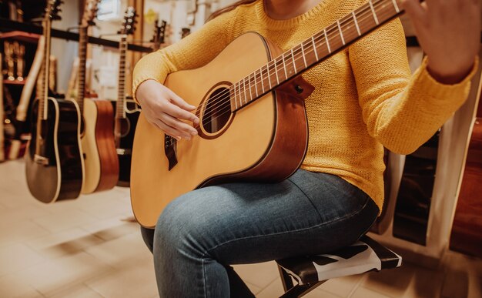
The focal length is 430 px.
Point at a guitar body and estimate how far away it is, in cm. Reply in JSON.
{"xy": [225, 145], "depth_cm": 98.8}
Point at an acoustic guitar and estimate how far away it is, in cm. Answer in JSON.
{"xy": [125, 105], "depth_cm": 244.4}
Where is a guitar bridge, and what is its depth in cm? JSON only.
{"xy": [170, 150], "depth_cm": 116.8}
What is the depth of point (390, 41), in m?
0.939
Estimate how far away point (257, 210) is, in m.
0.880
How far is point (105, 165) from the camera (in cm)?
217.5
